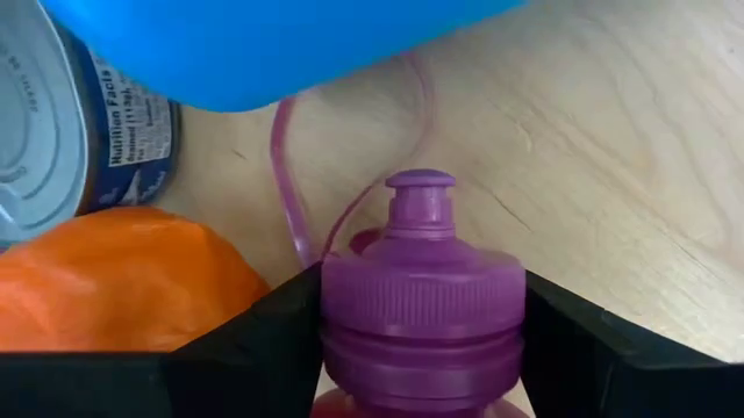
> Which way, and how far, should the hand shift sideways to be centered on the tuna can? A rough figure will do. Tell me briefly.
About 10cm left, I think.
